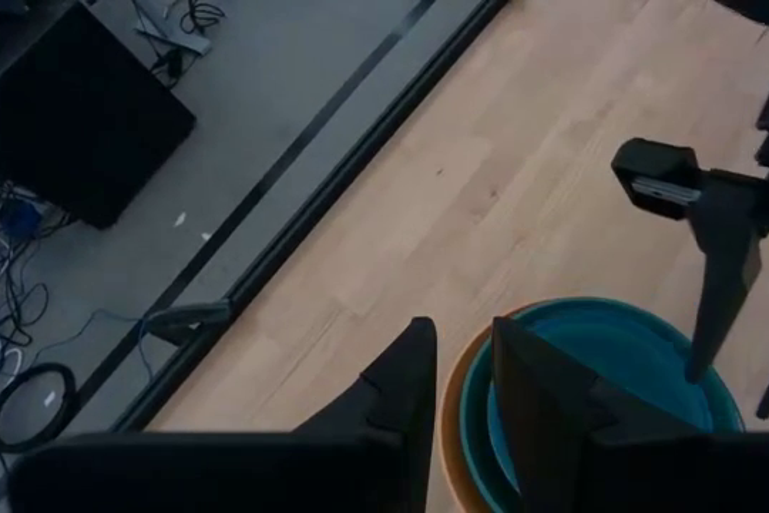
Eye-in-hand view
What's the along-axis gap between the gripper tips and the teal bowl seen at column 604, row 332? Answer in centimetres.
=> 17.3 cm
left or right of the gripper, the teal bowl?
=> Right
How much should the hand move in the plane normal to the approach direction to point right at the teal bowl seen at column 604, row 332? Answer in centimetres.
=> 10.6 cm to the right, then 9.2 cm down
